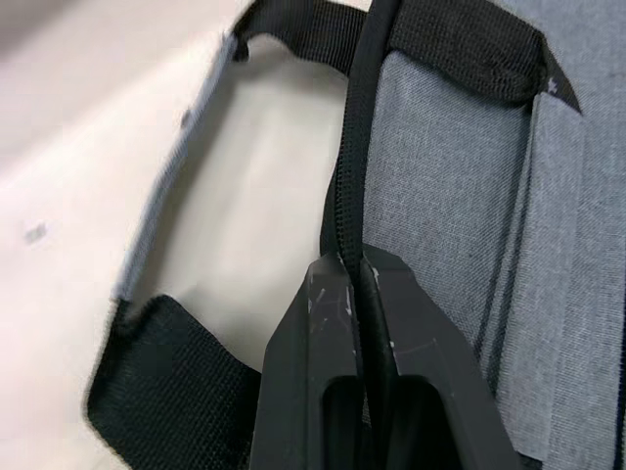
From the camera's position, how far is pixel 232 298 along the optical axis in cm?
10.6

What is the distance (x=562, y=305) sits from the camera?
0.10 m

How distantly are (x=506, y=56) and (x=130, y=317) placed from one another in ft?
0.43

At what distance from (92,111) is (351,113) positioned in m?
0.09

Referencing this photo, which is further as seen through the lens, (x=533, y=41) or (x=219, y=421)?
(x=533, y=41)

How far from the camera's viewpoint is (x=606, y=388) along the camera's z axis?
0.303 ft

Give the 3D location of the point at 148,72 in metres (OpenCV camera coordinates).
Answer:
(-0.055, -0.053, 0.128)

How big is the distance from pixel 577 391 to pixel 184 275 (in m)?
0.10

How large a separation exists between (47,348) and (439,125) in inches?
4.85

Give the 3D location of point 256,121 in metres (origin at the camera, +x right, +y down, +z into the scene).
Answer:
(-0.018, -0.035, 0.123)

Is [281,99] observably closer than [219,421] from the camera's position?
No

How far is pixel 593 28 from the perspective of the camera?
0.13 metres

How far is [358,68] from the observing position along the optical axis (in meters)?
0.10

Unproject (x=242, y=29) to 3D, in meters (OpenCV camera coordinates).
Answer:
(-0.022, -0.064, 0.120)

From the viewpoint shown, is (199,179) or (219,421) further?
(199,179)

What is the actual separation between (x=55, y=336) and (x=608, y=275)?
0.15 meters

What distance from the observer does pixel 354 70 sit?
0.10 m

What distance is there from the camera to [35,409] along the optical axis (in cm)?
9.6

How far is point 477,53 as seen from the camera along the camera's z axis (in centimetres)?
11.3

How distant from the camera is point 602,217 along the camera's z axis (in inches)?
4.22

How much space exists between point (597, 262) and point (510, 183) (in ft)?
0.10
